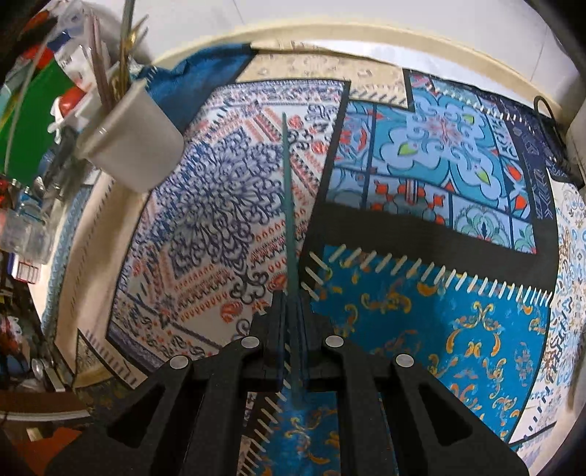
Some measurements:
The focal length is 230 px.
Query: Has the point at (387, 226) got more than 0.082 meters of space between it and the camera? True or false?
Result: True.
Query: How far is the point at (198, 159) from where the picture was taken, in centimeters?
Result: The camera is 20 centimeters from the point at (198, 159).
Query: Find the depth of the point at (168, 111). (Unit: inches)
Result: It's roughly 10 inches from the lens.
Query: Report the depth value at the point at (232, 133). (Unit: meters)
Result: About 0.20 meters from the camera.
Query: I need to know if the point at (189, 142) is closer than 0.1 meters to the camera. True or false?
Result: False.
